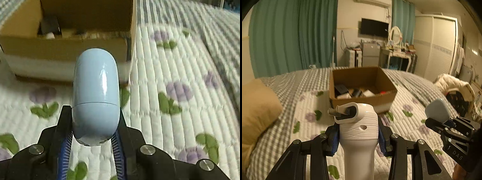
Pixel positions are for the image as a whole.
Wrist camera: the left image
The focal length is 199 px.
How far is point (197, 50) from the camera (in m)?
0.367
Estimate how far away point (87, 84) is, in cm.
8.7
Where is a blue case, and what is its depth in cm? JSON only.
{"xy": [96, 98], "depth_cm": 8.3}
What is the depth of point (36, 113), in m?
0.305
